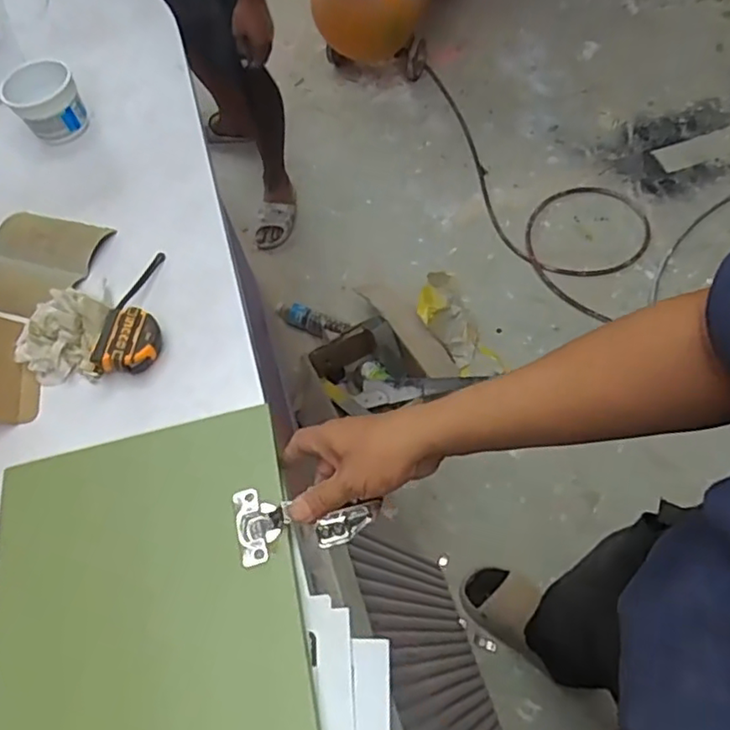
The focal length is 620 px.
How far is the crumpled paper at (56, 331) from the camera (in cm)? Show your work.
Edge pixels: (55, 289), (55, 386)
True size ≈ 10.2 cm
Size in pixels = 386 − 289 = 97 px
Distance from the camera = focal length × true size / size in pixels = 620 × 10.2 / 97 = 65.2 cm
